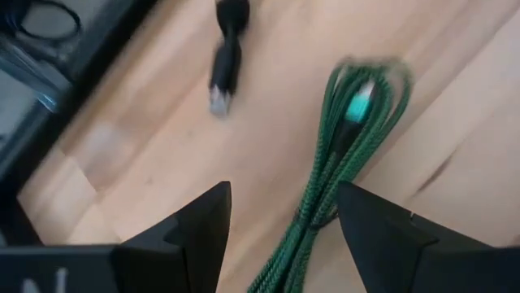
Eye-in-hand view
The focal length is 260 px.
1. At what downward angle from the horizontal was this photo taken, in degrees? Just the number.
70
